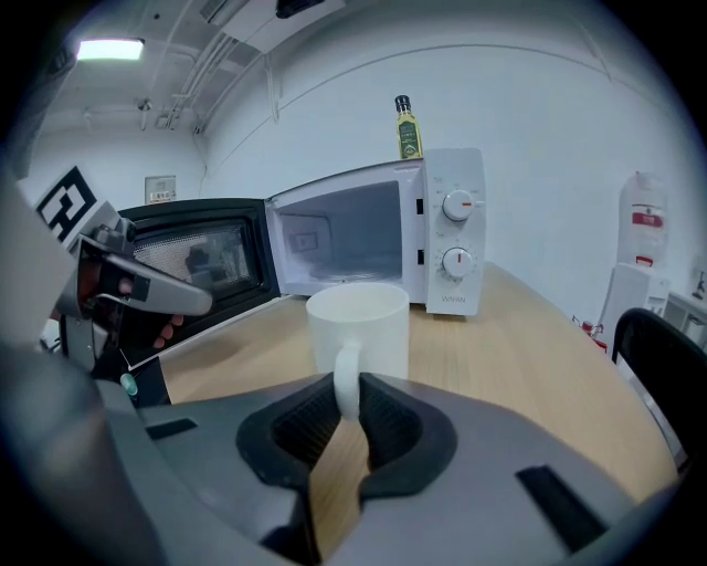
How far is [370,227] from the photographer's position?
53.3cm

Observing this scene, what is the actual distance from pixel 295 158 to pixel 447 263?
1.365 m

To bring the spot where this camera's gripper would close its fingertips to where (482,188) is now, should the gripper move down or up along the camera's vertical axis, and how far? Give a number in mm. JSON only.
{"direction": "up", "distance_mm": 179}

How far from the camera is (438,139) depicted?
0.636 m

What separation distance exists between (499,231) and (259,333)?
1.030 meters

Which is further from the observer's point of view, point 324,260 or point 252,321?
point 324,260

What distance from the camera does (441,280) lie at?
0.732 feet

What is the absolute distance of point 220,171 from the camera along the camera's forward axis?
1.503m

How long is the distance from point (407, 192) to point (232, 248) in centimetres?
34.3

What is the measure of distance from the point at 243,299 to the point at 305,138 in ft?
4.177

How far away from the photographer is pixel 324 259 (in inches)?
22.41

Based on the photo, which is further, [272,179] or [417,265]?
[272,179]

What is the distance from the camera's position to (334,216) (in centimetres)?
55.6

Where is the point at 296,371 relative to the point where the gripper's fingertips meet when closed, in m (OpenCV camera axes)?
(-0.060, 0.048, 0.073)

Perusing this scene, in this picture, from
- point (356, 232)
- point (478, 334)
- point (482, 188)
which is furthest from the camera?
point (356, 232)

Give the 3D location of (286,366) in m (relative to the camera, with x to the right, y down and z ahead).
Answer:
(-0.083, 0.099, 0.189)

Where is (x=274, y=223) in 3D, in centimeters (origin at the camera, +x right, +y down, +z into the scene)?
(-18.1, -14.4, 34.8)

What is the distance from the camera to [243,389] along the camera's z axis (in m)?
0.153

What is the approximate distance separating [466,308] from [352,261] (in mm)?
400

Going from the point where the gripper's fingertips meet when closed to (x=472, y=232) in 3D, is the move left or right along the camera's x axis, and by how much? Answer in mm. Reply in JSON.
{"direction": "right", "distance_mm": 162}

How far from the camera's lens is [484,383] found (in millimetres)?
130

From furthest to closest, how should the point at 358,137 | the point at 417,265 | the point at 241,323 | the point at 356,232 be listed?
the point at 358,137
the point at 356,232
the point at 241,323
the point at 417,265

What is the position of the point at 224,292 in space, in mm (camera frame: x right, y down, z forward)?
(-258, 11, 286)

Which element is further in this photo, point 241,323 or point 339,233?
point 339,233

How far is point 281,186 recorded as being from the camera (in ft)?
3.822

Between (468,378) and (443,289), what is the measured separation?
126mm

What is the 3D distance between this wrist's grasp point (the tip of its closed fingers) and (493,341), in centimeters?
21.4
